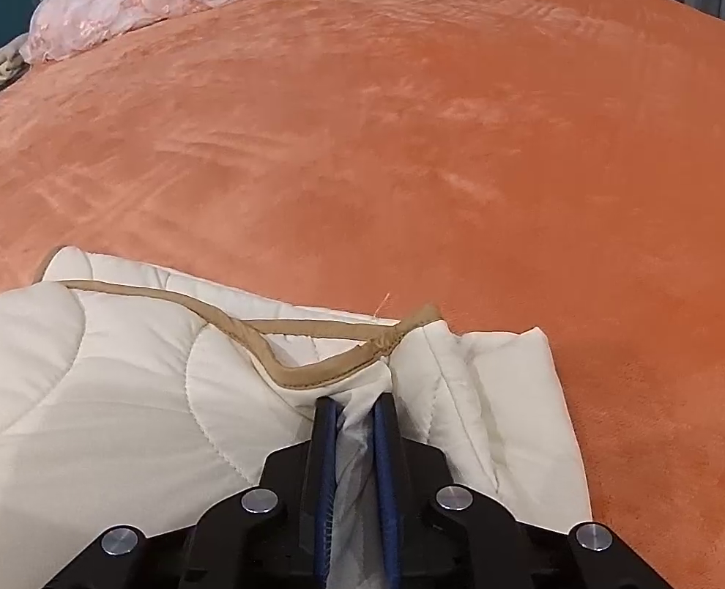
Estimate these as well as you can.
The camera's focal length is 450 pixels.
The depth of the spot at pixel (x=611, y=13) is 54.3 cm.
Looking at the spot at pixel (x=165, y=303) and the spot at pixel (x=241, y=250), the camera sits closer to the spot at pixel (x=165, y=303).
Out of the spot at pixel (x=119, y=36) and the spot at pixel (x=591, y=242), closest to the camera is the spot at pixel (x=591, y=242).
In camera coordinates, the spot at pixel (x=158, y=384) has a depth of 14.4 cm.
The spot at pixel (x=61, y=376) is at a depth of 14.6 cm.
